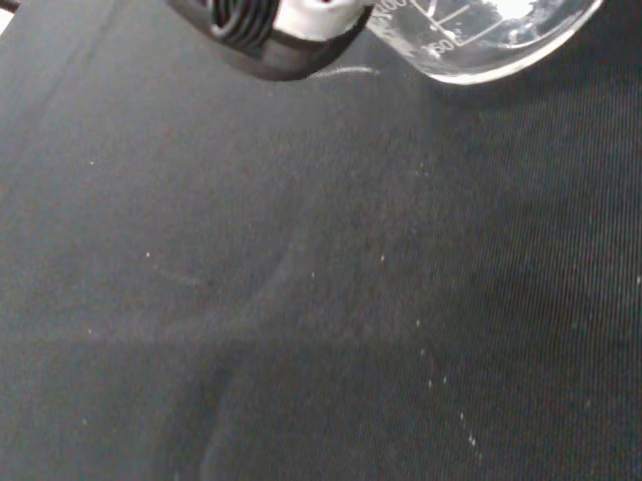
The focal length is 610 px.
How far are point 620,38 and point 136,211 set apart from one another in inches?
6.81

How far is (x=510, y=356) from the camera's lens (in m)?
0.117

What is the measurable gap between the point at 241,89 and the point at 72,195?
10.1cm

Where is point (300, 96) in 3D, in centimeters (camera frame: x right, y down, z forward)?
(-0.8, -5.0, 21.0)

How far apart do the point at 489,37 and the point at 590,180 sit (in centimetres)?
4.5

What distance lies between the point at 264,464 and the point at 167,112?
17.8 centimetres

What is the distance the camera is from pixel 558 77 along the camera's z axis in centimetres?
14.6

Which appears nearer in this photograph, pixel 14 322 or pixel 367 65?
pixel 367 65

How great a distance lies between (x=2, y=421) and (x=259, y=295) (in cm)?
11.5

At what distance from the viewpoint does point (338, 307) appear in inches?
5.88

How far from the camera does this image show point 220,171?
216 millimetres

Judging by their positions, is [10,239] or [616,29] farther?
[10,239]

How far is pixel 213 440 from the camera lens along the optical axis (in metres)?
0.151

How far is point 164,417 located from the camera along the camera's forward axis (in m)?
0.166

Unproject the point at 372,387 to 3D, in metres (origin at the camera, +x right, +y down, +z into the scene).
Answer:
(0.010, 0.031, 0.132)

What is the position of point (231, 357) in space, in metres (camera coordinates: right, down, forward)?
(-0.025, 0.031, 0.163)

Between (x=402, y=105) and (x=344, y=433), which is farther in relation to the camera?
(x=402, y=105)

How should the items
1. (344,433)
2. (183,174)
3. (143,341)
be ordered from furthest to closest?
(183,174) > (143,341) > (344,433)

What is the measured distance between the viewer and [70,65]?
0.394 metres

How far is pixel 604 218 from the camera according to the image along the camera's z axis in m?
0.120

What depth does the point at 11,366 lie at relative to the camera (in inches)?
9.13

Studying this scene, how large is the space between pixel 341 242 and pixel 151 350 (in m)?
0.069

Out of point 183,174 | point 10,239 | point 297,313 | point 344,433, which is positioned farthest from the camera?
point 10,239
